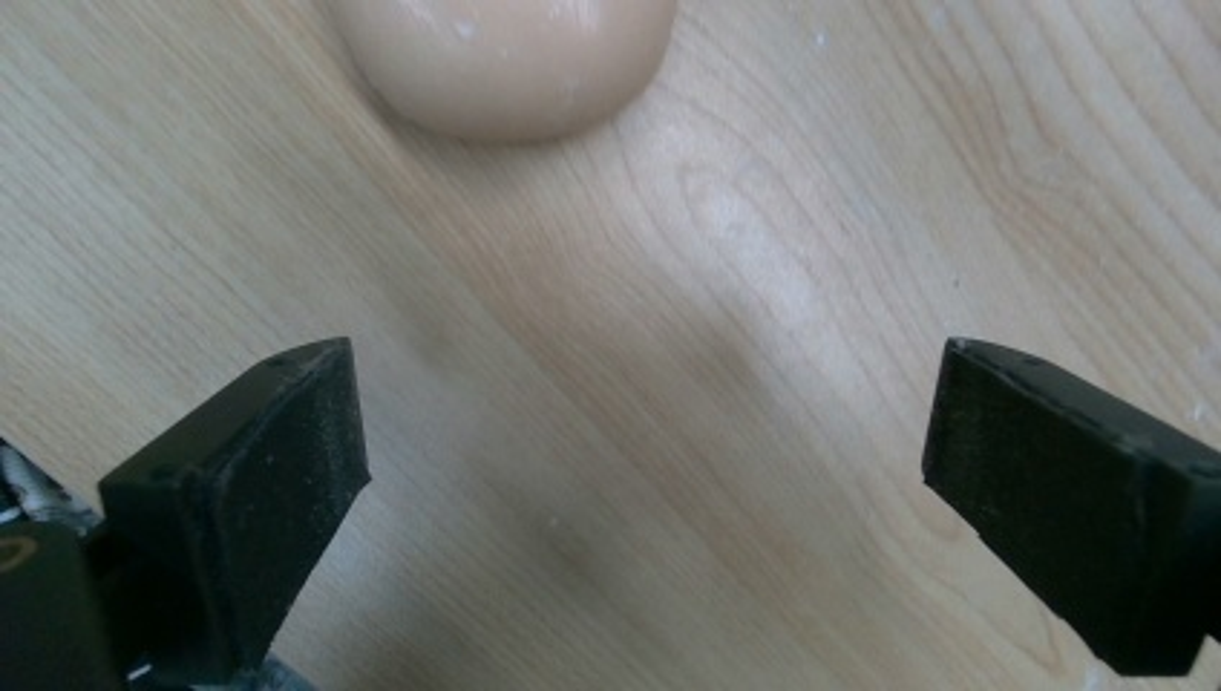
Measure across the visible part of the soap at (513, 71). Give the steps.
Real size ~ 4.7 cm
Edges: (361, 71), (655, 71)
Apparent size = 655 - 361 = 294 px
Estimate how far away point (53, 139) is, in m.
0.106
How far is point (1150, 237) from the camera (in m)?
0.131
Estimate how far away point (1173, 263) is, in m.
0.133
